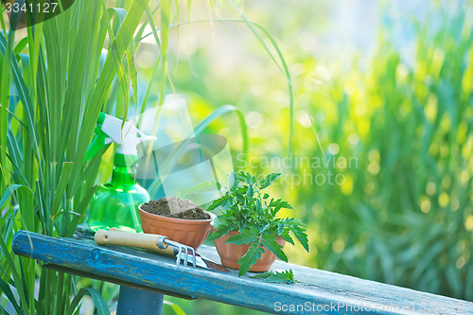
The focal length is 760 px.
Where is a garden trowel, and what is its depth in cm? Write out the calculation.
Position in the image: (157, 247)
Endpoints: (96, 231), (227, 269)
Size in the image = √((227 - 96)² + (269 - 231)²) = 136 px
True size ≈ 22.6 cm
Distance from the camera = focal length × true size / size in the image = 760 × 22.6 / 136 = 126.3 cm
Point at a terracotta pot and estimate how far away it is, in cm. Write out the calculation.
Position in the image: (176, 228)
Endpoints: (141, 220), (207, 235)
Size in the image = √((207 - 141)² + (235 - 220)²) = 68 px
True size ≈ 11.6 cm
Distance from the camera = focal length × true size / size in the image = 760 × 11.6 / 68 = 129.6 cm
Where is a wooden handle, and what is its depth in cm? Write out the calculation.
Position in the image: (132, 240)
Endpoints: (96, 234), (176, 249)
Size in the image = √((176 - 96)² + (249 - 234)²) = 81 px
True size ≈ 13.7 cm
Distance from the camera = focal length × true size / size in the image = 760 × 13.7 / 81 = 128.5 cm
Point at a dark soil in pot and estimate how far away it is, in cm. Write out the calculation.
Position in the image: (175, 208)
Endpoints: (142, 204), (209, 214)
Size in the image = √((209 - 142)² + (214 - 204)²) = 68 px
True size ≈ 11.9 cm
Distance from the camera = focal length × true size / size in the image = 760 × 11.9 / 68 = 133.0 cm
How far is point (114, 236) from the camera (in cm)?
127.5
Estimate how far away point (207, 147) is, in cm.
157.6
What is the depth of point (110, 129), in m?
1.349
